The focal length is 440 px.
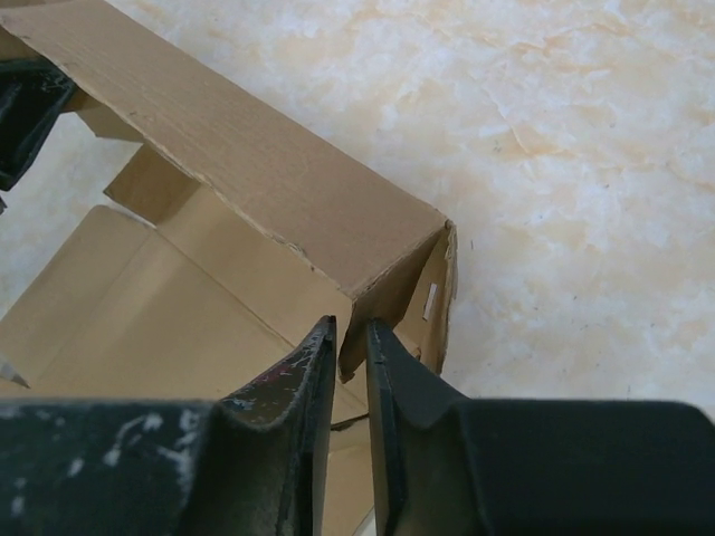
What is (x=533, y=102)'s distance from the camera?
357 mm

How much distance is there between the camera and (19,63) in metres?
0.237

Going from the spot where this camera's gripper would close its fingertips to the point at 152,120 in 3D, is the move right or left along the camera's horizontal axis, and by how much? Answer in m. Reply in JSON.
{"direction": "left", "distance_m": 0.078}

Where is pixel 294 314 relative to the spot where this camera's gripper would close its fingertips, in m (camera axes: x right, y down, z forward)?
(-0.047, 0.014, 0.205)

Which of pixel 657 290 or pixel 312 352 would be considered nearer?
pixel 312 352

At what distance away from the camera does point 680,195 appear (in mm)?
319

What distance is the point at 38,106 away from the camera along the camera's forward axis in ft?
0.827

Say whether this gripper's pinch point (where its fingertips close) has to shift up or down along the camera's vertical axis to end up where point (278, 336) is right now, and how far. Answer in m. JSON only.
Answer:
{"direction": "down", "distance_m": 0.032}

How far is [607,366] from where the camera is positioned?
0.303m

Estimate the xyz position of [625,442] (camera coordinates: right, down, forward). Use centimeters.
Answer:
(2.0, 1.3, 3.2)

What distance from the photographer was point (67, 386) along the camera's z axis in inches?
14.93

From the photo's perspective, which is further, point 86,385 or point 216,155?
point 86,385

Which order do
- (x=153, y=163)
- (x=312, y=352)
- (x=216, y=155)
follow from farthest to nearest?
1. (x=153, y=163)
2. (x=216, y=155)
3. (x=312, y=352)

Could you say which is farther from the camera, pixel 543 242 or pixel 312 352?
pixel 543 242

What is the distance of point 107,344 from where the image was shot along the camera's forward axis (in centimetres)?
38.1

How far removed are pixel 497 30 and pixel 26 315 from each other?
1.639 ft

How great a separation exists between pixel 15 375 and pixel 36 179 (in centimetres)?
19.6

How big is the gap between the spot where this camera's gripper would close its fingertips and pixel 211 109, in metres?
0.111

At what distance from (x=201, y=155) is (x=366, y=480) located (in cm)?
25.5

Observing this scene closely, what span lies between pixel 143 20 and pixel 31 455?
55.5 centimetres

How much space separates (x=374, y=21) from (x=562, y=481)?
1.475ft

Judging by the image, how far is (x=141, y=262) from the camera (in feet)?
1.289

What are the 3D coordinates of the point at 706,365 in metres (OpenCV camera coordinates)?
(0.235, 0.063, 0.291)

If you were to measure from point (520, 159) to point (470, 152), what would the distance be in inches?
1.53

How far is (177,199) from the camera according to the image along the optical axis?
1.296 feet

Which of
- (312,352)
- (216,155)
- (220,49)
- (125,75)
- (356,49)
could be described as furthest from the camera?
(220,49)

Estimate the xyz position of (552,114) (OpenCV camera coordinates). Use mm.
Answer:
(158, -127, 352)
